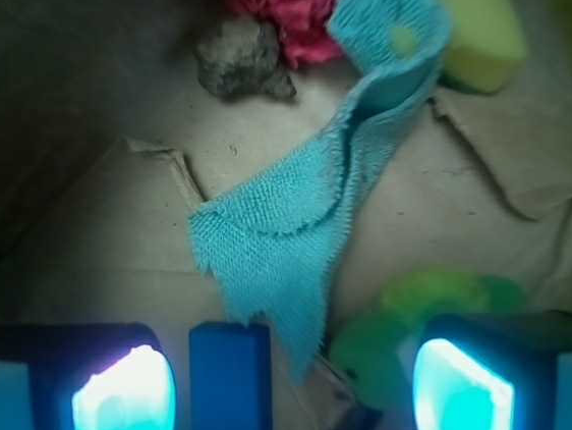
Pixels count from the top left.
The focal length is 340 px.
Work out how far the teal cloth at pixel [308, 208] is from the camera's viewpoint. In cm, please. 16 cm.
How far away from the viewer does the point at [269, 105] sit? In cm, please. 18 cm.
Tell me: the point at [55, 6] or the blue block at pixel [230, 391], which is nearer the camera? The point at [55, 6].
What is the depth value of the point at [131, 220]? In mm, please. 180 mm.
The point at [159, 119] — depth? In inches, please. 7 in.
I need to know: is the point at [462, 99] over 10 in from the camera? Nope.
